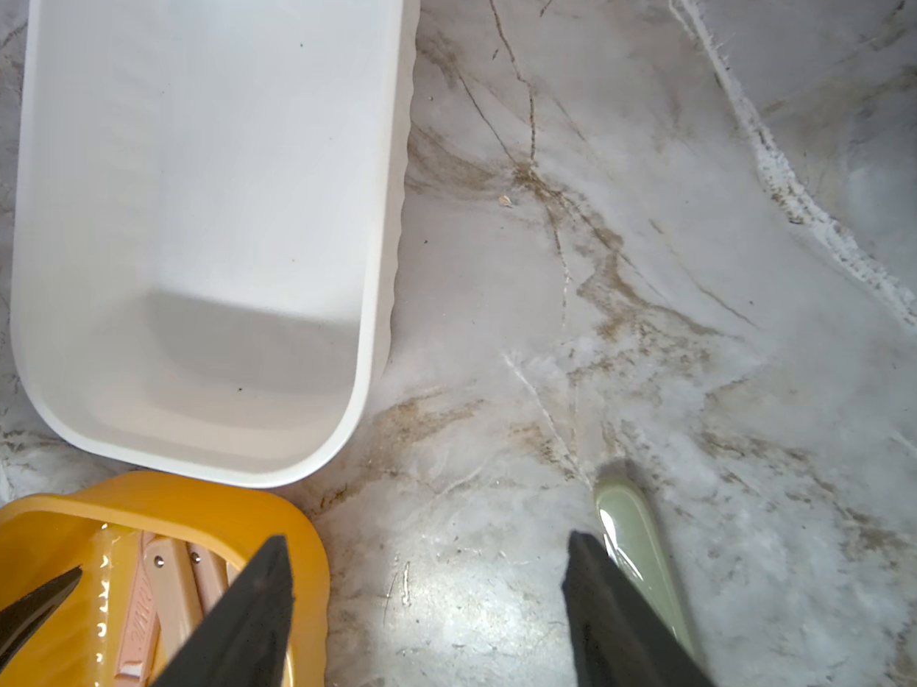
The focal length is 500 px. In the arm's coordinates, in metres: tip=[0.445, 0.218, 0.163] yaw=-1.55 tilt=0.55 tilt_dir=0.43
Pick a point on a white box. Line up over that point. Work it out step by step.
White box: at (193, 465)
Where the gripper would land: (505, 407)
Error right in the image ≈ -0.117 m
Error up in the image ≈ -0.015 m
Image right, in the arm's axes = (cos(yaw), sin(yaw)) = (cos(-1.55), sin(-1.55)) = (0.021, -1.000)
Image up, in the arm's axes = (-sin(yaw), cos(yaw)) = (1.000, 0.021)
Move = error right · image right + error up · image up = -0.117 · (0.021, -1.000) + (-0.015) · (1.000, 0.021) = (-0.017, 0.117) m
Goal = tip + move = (0.445, 0.218) + (-0.017, 0.117) = (0.428, 0.335) m
Distance to move = √((-0.017)² + 0.117²) = 0.118 m
Lined up already (within 0.02 m)? 0.118 ≥ 0.02, so no
